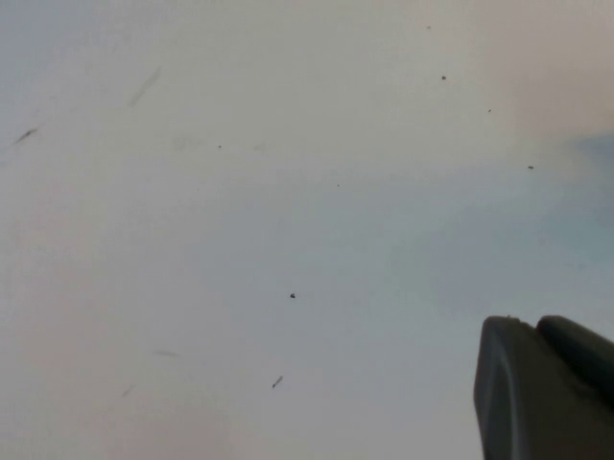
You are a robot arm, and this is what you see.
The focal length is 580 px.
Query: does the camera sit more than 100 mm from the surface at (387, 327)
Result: Yep.
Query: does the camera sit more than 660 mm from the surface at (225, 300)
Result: Nope.
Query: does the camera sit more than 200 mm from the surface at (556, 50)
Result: Yep.
